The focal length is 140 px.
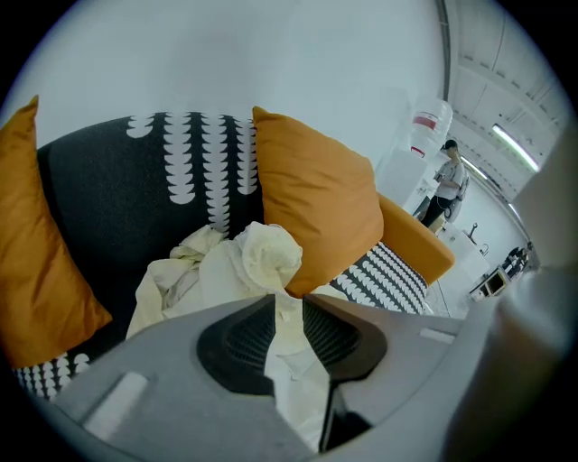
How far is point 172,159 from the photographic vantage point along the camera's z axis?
17.5 centimetres

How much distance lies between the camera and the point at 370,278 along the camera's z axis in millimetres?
359

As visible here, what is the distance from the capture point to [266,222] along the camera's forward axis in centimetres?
25.1

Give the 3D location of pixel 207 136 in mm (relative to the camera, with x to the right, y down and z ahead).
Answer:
(-144, -166, 196)

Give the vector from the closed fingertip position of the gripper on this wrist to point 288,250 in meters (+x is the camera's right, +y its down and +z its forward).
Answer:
(-0.007, -0.025, 0.073)

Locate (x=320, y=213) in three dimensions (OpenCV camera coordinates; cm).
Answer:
(5.7, -2.8, 23.8)

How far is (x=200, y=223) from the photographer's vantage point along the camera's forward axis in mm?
255

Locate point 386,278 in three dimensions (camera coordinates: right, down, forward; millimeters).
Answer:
(323, 162, 377)

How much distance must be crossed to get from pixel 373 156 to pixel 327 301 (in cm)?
98.5

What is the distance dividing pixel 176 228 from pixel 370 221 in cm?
49.0

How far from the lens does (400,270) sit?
1.406 feet

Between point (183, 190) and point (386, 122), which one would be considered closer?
point (183, 190)

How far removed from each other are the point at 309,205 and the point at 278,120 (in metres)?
0.17

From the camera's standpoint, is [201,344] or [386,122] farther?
[386,122]

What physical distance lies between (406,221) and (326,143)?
1.609 ft

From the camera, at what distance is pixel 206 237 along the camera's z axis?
0.23m

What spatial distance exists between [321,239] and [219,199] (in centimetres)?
21.4

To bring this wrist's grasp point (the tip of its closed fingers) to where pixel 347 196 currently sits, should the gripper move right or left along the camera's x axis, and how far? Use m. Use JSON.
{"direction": "right", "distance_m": 0.125}

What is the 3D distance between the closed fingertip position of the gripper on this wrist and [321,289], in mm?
177

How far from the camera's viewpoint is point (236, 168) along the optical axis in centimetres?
25.4

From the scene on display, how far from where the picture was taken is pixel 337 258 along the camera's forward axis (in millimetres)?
268

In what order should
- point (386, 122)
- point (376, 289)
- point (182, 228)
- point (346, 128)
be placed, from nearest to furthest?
point (182, 228), point (376, 289), point (346, 128), point (386, 122)

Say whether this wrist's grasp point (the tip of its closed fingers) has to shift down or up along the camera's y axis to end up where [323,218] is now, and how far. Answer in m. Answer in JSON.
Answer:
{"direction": "up", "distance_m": 0.072}

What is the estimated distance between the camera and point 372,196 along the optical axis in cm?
40.5

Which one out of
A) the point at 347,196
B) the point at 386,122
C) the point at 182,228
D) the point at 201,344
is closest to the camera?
the point at 201,344

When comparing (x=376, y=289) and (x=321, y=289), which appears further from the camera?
(x=376, y=289)

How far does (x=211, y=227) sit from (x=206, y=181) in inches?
3.92
